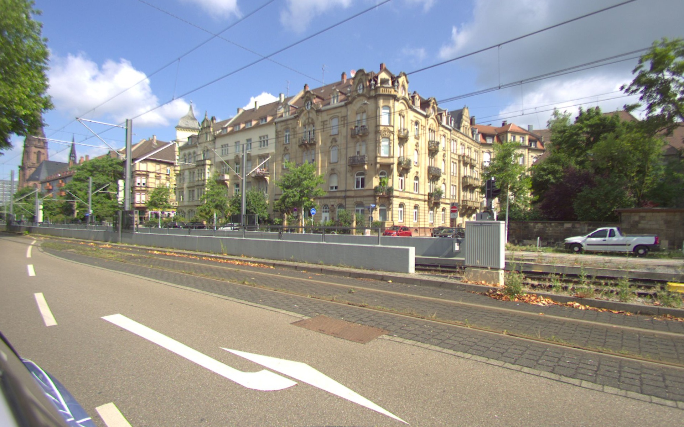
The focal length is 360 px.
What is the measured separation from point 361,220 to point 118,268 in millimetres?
28496

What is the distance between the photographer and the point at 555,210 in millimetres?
29400

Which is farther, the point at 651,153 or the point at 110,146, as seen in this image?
the point at 651,153

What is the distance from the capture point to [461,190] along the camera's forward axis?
191 feet

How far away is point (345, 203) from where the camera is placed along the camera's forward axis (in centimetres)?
4404

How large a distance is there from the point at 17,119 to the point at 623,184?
44634 millimetres

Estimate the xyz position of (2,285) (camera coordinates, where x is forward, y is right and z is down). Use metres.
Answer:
(7.83, -7.36, 1.56)

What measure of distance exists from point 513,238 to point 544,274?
15318 mm

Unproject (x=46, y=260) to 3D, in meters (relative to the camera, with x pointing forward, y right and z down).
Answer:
(12.62, -10.32, 1.66)

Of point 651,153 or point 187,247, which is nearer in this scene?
point 187,247

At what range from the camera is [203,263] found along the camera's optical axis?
38.6 ft

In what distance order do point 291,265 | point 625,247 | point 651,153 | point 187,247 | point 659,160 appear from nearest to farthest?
point 291,265 < point 187,247 < point 625,247 < point 651,153 < point 659,160

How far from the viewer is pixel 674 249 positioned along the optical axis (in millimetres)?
19224

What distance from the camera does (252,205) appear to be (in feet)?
151

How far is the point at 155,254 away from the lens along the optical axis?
1507 cm

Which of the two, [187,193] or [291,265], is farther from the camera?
[187,193]

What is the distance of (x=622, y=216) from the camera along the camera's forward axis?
77.0 feet

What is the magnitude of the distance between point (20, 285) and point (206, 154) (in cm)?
6088

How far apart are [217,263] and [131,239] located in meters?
10.3

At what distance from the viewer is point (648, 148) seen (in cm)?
2548

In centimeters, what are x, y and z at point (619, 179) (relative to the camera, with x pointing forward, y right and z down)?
(2418, 1926, -218)

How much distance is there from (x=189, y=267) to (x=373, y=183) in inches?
1276

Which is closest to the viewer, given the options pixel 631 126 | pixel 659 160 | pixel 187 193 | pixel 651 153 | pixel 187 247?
pixel 187 247
